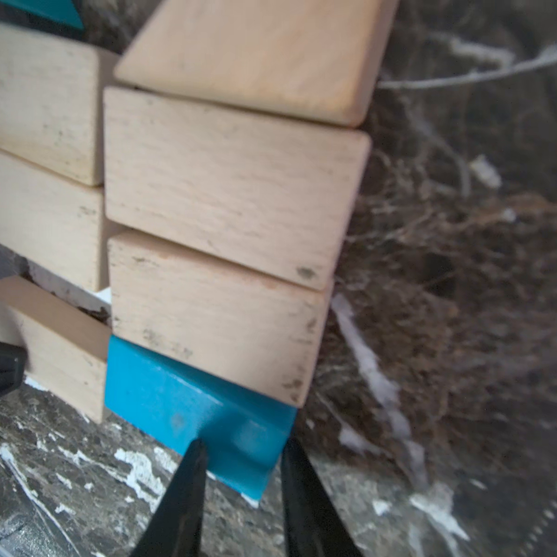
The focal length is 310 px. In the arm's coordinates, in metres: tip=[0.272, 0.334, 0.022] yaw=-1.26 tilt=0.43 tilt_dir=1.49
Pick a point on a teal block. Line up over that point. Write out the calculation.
Teal block: at (184, 400)
Where the gripper would land: (243, 457)
Offset right in the picture ≈ -0.016 m
Offset up in the picture ≈ 0.019 m
Picture right, in the arm's axes = (cos(yaw), sin(yaw)) = (cos(-1.26), sin(-1.26)) = (0.306, -0.952)
Picture up, in the arm's axes = (-sin(yaw), cos(yaw)) = (0.952, 0.306)
Move = offset right × picture right + offset up × picture up = -0.016 × (0.306, -0.952) + 0.019 × (0.952, 0.306) = (0.013, 0.021) m
New position = tip + move = (0.272, 0.334) + (0.013, 0.021) = (0.285, 0.355) m
Distance to move = √(0.013² + 0.021²) = 0.025 m
Lined up already (within 0.02 m)? 0.025 ≥ 0.02, so no
